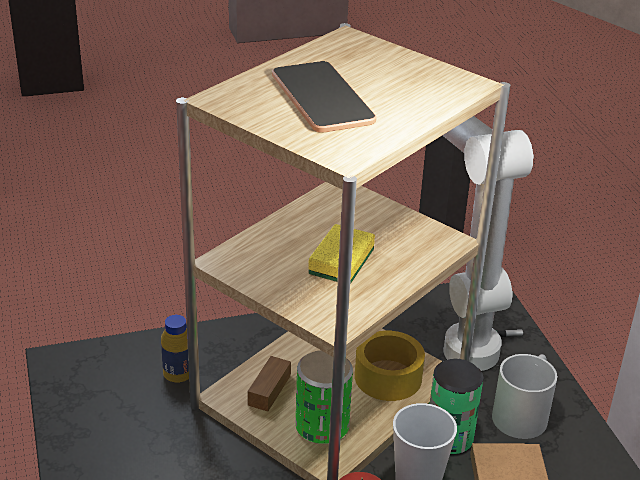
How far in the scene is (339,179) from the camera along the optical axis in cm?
114.5

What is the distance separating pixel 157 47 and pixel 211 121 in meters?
2.987

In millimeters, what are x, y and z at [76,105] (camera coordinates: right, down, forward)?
(-837, -462, 3727)

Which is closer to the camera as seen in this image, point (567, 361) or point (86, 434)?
point (86, 434)

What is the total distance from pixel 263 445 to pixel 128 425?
0.638 feet

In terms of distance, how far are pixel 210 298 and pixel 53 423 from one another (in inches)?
54.09

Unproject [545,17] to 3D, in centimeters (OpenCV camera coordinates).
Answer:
(93.5, -92.2, 449.3)

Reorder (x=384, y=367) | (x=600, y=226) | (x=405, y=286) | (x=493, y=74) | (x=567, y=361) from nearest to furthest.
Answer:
(x=405, y=286) → (x=384, y=367) → (x=567, y=361) → (x=600, y=226) → (x=493, y=74)

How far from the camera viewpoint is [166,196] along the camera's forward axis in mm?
3273

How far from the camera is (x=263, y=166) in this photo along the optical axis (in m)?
3.436

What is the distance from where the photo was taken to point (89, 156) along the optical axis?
11.320 ft

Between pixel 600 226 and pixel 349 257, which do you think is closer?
pixel 349 257

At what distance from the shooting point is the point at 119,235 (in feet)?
10.159

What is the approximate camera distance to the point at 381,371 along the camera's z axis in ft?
4.978

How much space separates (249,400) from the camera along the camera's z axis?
1514 millimetres

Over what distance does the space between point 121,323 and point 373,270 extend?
1.503m

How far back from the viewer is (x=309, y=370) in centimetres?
142.1

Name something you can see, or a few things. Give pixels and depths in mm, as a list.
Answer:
- bottle [175, 349]: 1545 mm
- block [269, 383]: 1520 mm
